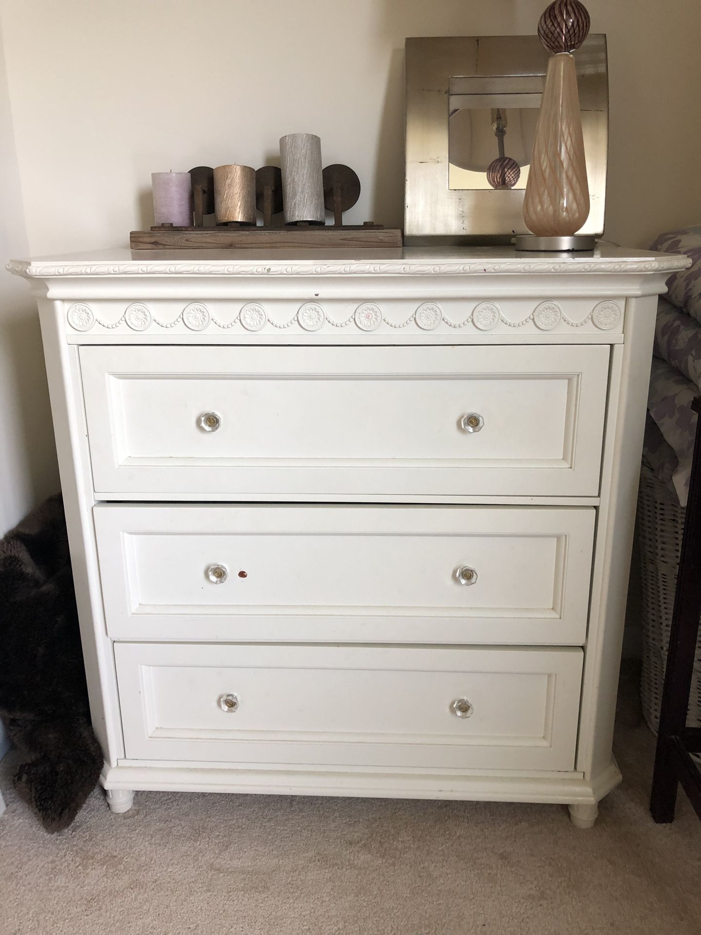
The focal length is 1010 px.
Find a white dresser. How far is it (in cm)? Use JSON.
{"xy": [354, 516], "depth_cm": 147.7}
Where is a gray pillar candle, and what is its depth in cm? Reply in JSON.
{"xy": [302, 178], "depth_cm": 169.1}
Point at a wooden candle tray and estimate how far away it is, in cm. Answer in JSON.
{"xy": [266, 237], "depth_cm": 165.4}
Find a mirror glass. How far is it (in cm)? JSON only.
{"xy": [491, 131], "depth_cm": 170.2}
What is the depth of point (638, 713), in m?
1.859
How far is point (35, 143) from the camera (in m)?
1.807
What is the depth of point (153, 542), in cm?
151.1
